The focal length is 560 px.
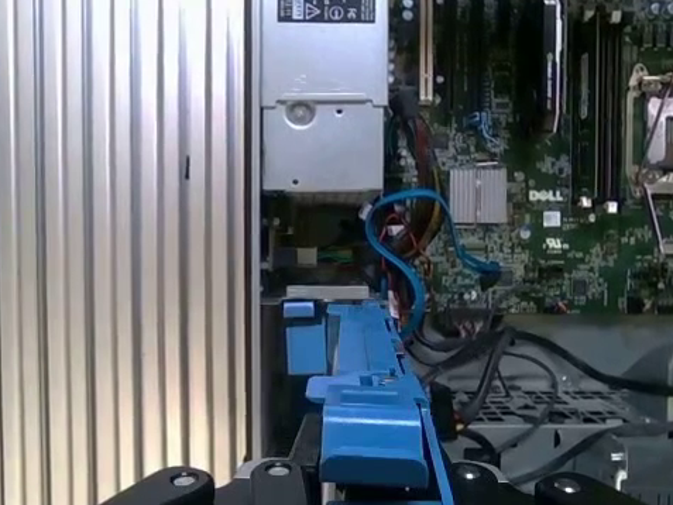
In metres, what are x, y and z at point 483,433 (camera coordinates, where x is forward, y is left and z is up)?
(0.358, -0.094, -0.116)

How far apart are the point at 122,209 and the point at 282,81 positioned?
0.730ft

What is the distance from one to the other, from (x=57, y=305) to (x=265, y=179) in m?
0.258

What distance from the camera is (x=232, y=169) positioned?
0.452 meters

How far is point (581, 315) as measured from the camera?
45.3cm

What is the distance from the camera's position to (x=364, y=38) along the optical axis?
28.6 centimetres

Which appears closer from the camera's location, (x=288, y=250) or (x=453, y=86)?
(x=288, y=250)

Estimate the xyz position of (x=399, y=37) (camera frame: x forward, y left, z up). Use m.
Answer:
(0.425, -0.048, 0.162)

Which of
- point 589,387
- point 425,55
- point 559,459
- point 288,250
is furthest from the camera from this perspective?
point 589,387

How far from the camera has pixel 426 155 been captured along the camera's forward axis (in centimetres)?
36.4

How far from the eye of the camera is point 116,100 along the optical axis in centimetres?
44.6

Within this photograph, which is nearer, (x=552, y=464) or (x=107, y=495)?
(x=552, y=464)

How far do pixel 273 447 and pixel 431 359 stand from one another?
150 mm

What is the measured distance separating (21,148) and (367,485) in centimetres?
43.8

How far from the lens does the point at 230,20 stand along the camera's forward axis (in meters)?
0.449

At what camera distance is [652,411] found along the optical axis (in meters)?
0.373

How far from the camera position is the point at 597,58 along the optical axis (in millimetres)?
406
